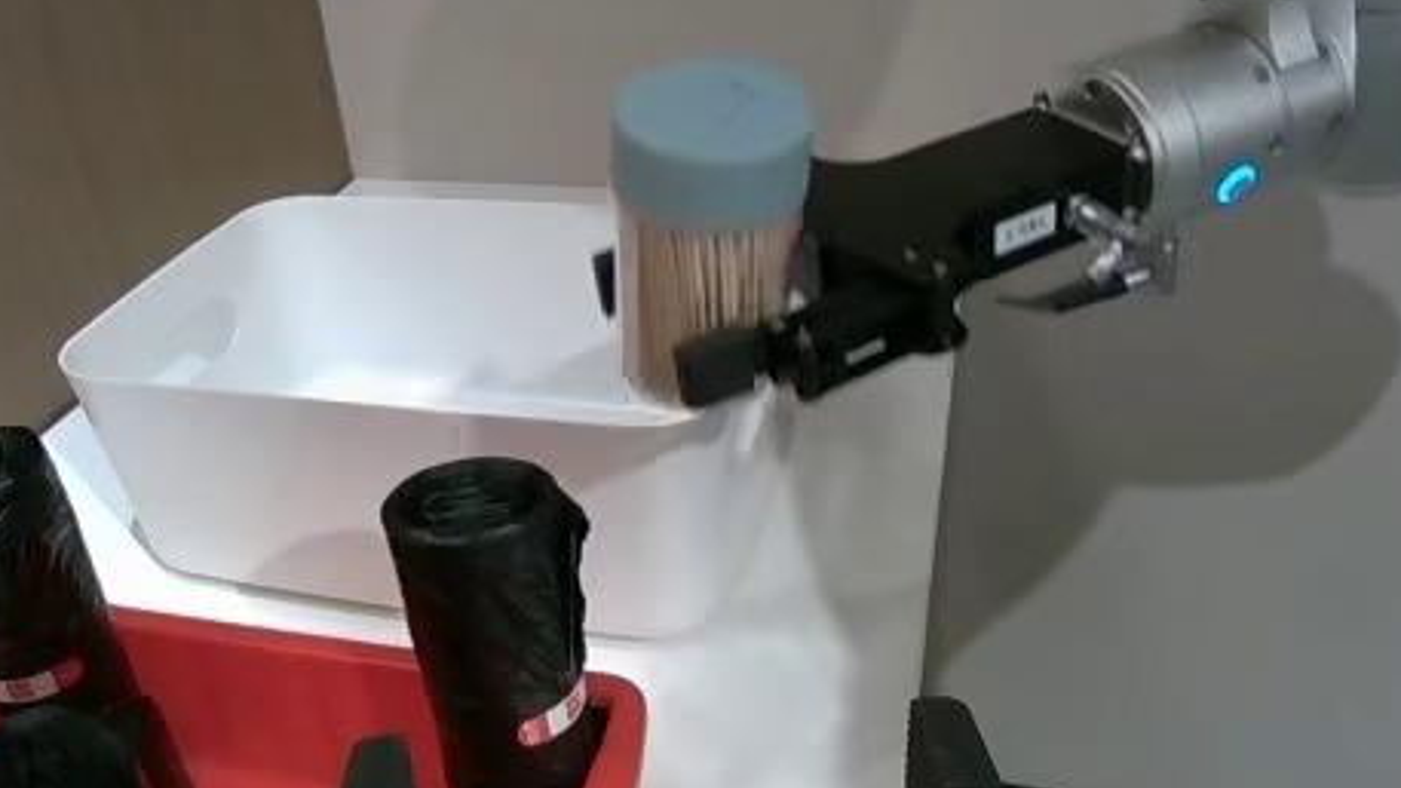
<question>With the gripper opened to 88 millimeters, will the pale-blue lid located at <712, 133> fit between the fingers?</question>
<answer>yes</answer>
